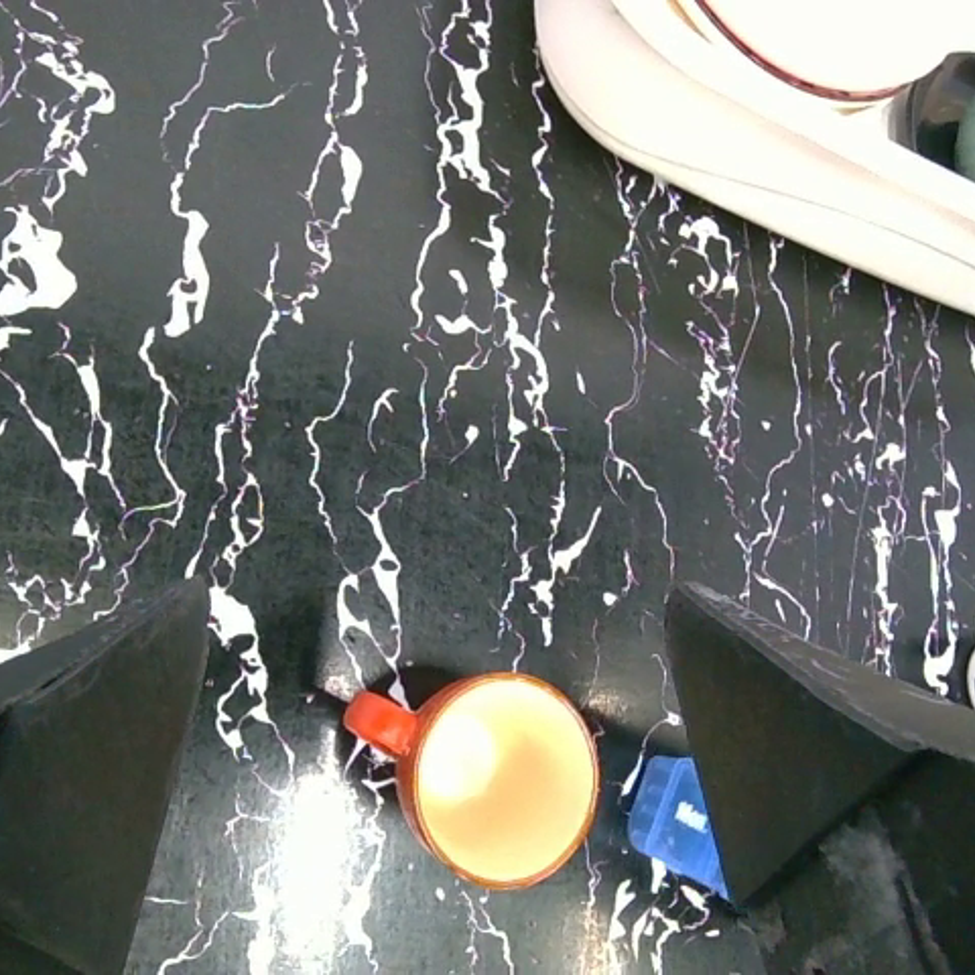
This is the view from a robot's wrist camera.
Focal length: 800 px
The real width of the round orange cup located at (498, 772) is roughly 0.063 m.
